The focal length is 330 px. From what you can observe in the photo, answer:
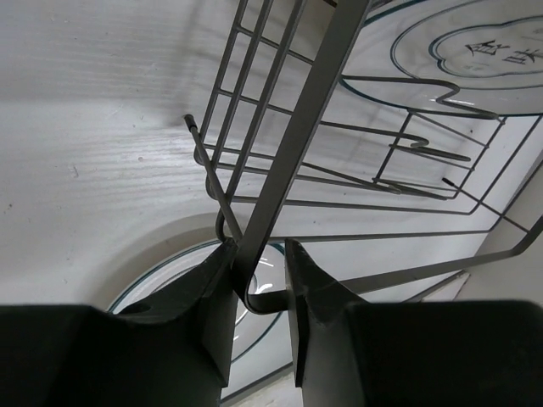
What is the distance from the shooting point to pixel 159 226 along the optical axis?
0.222 metres

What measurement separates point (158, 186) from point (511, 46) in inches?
8.27

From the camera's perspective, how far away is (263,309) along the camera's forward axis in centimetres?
12.3

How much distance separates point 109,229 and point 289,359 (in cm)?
36.6

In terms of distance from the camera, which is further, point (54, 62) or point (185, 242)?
point (185, 242)

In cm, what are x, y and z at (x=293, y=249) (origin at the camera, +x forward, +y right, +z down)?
(12.3, 0.7, 1.5)

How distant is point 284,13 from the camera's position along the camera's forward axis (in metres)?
0.188

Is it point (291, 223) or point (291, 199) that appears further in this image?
point (291, 223)

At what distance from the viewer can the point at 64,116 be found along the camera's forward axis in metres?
0.156

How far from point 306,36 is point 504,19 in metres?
0.102

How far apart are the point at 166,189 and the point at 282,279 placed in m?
0.162

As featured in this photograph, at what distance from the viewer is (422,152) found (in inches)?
13.90

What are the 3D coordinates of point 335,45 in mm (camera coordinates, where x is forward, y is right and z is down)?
(86, 16, -43)

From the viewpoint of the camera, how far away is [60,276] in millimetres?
201

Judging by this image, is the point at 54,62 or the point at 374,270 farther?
the point at 374,270

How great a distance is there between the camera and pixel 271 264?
0.303m

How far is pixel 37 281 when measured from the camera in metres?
0.194
